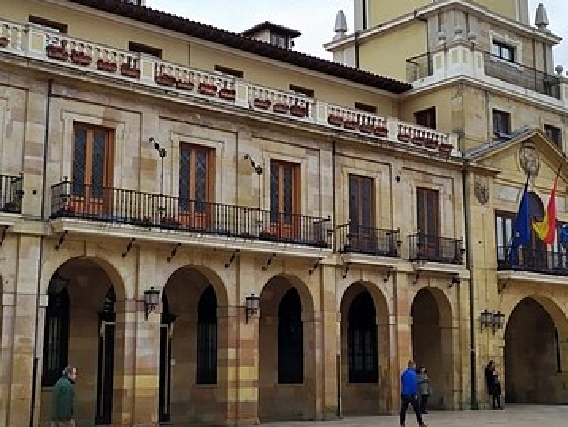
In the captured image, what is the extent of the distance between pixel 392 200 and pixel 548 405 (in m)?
10.5

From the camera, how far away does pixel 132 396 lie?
20368 millimetres

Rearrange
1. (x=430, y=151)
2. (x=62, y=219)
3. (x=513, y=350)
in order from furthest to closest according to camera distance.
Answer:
(x=513, y=350) > (x=430, y=151) > (x=62, y=219)

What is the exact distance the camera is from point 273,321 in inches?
1019

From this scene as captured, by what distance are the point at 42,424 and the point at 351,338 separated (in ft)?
35.6

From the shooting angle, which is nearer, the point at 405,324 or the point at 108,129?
the point at 108,129

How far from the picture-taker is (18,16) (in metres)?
21.8

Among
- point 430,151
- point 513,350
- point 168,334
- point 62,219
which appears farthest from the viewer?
point 513,350

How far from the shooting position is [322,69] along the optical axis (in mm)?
28235

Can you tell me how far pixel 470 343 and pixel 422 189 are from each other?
17.4ft

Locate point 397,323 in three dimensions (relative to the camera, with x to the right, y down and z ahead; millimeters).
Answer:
(3462, 3319, 26374)

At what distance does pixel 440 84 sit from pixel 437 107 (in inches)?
32.1

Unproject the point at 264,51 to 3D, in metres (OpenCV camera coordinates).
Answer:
(-0.61, -4.99, 26.40)

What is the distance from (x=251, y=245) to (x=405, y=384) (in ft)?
17.1

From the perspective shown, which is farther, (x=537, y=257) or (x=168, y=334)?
(x=537, y=257)

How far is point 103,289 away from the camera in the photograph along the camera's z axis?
74.3 ft

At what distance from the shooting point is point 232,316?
22541 millimetres

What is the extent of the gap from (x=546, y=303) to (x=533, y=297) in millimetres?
970

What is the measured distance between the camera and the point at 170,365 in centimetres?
2368

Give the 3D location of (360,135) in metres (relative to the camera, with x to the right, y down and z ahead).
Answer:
(2.35, -2.38, 26.17)

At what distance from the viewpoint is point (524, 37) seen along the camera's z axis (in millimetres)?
33915

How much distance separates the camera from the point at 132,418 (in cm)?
2028

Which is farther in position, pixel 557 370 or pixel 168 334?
pixel 557 370
